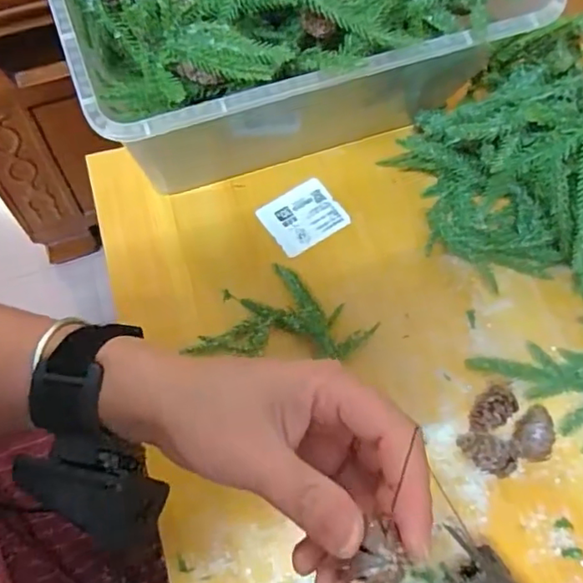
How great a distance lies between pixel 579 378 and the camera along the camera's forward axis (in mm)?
407

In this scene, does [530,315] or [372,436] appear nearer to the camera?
[372,436]

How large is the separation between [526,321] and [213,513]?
0.255 m

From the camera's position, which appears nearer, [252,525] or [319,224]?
[252,525]

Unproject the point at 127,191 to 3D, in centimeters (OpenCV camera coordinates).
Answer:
(-13.1, -7.9, 45.4)

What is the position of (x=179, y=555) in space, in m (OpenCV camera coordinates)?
(-0.069, 0.159, 0.350)

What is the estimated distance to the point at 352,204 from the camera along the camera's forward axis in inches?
18.23

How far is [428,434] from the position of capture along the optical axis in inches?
15.28

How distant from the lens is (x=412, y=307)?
43.0cm

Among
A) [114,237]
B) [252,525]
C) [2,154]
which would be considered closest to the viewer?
[252,525]

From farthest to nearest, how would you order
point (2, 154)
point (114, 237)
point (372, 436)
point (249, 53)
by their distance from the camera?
point (2, 154) > point (114, 237) > point (249, 53) > point (372, 436)

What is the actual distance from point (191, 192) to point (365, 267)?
148 mm

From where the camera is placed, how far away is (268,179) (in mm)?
468

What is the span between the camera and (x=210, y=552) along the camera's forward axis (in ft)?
1.162

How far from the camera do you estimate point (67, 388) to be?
0.831ft

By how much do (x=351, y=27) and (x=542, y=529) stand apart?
1.056 ft

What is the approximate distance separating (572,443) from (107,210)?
369 millimetres

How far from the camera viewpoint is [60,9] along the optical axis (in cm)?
32.6

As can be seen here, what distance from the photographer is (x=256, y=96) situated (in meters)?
0.328

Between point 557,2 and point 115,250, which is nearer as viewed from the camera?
point 557,2

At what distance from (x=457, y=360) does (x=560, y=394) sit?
0.068 m

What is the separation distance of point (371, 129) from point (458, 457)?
263 mm

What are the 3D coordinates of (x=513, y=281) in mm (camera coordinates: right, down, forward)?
(161, -8, 443)
